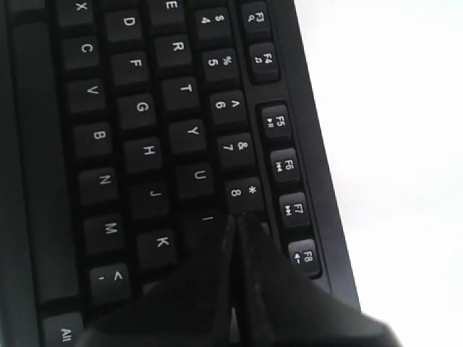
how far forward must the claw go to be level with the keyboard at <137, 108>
Around 4.8 cm to go.
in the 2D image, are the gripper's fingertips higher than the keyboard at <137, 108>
No.
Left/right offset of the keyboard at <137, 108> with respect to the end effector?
4.1 cm left, roughly.
